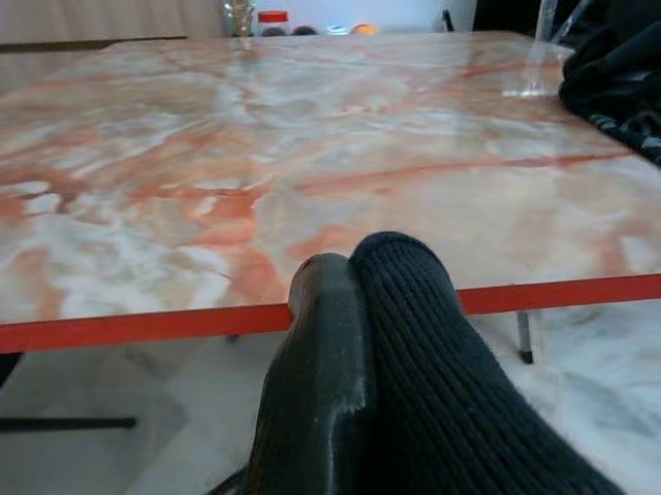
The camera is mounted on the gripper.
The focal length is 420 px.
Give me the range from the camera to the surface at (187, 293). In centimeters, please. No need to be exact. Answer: 22 cm
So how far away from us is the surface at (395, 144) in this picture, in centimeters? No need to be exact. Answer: 37 cm
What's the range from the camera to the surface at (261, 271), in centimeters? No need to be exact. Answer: 23 cm
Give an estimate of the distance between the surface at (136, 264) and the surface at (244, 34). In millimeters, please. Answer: 1338 mm
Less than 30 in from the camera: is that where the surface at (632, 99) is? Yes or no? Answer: yes
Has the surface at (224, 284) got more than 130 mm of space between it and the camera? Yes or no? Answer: yes
